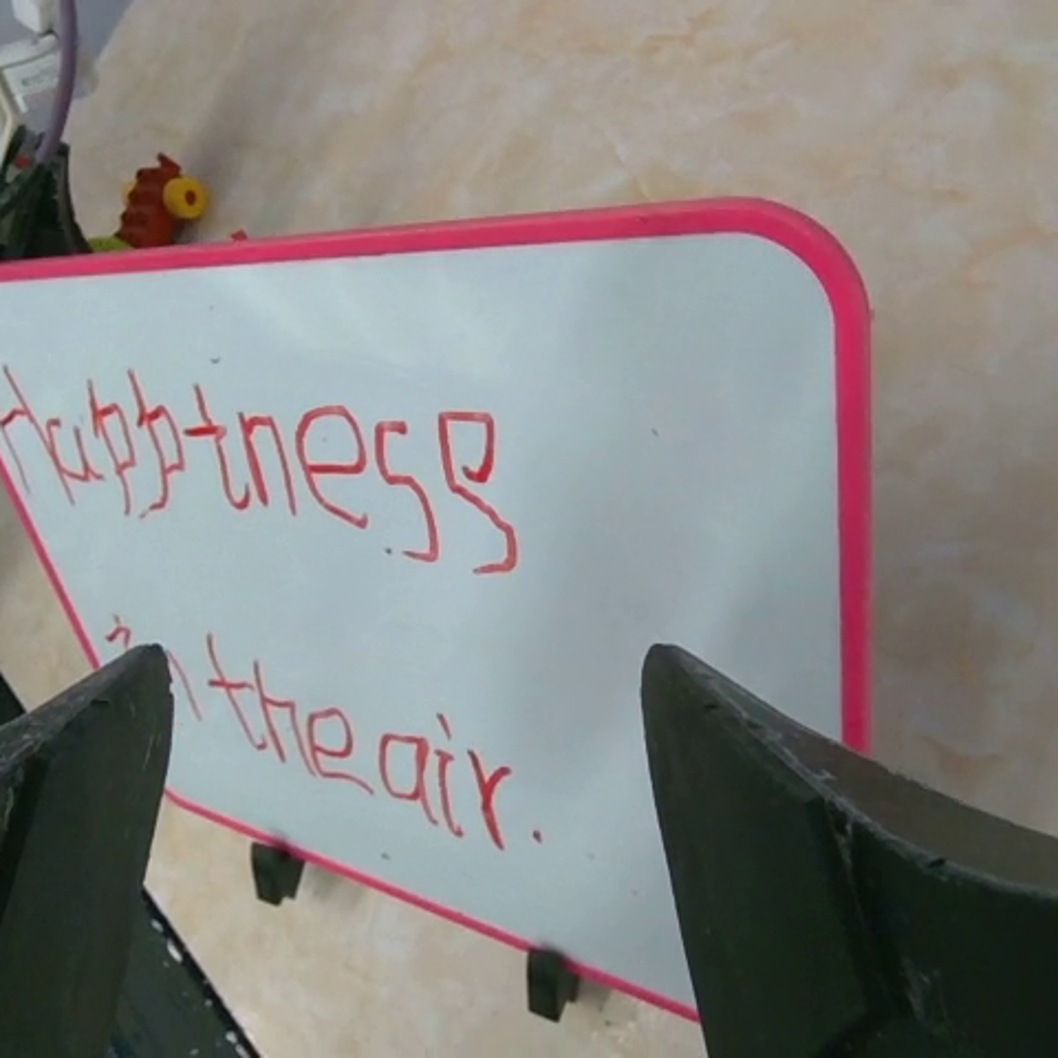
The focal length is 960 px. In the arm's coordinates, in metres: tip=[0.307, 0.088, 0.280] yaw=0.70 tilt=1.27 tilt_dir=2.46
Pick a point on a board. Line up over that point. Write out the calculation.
Board: at (417, 463)
Going straight down, the gripper lands at: (774, 797)
Error right in the picture ≈ -0.050 m
Error up in the picture ≈ 0.080 m
Picture right, in the arm's axes = (cos(yaw), sin(yaw)) = (cos(0.70), sin(0.70)) = (0.765, 0.644)
Picture up, in the arm's axes = (-sin(yaw), cos(yaw)) = (-0.644, 0.765)
Move = error right · picture right + error up · picture up = -0.050 · (0.765, 0.644) + 0.080 · (-0.644, 0.765) = (-0.090, 0.029) m
Goal = tip + move = (0.307, 0.088) + (-0.090, 0.029) = (0.217, 0.117) m
Length of the move = √((-0.090)² + 0.029²) = 0.095 m
Lined up before moving (within 0.02 m)? 0.095 ≥ 0.02, so no
